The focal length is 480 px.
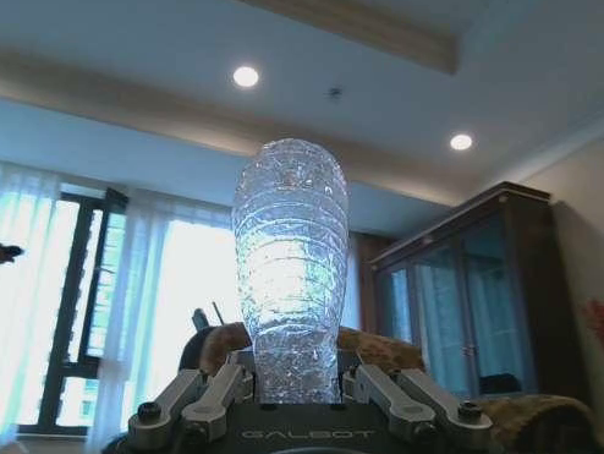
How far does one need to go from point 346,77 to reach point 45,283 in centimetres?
262.8

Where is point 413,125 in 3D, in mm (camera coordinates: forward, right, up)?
(3489, 784, 713)

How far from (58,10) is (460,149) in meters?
2.854

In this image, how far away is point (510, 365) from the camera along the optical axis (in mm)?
2988

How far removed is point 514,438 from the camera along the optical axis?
140.3 cm

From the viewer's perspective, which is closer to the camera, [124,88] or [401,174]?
[124,88]

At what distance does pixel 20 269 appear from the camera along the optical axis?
340.0 cm

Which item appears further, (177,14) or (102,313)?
(102,313)

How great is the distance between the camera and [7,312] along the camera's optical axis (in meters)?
3.303

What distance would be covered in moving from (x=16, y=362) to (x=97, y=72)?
2086mm

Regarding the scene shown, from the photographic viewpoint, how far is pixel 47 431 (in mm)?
3177

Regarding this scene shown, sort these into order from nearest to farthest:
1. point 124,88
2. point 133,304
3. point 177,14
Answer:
point 177,14 < point 124,88 < point 133,304

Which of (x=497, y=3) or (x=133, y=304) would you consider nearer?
(x=497, y=3)

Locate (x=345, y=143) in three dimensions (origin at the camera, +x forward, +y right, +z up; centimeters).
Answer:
(368.8, 32.1, 62.3)

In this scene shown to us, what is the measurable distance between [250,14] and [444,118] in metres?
1.550

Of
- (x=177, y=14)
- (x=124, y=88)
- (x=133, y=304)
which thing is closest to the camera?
(x=177, y=14)

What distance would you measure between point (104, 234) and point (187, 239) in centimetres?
67.4

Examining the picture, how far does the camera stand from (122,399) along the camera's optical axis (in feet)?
11.144

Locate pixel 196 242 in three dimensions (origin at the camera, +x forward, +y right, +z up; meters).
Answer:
(4.048, -0.903, -0.137)

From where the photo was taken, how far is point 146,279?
3746 mm

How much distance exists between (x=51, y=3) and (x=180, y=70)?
76.8 cm

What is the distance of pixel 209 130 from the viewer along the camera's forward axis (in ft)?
10.834

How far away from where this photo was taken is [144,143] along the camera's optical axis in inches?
128.93
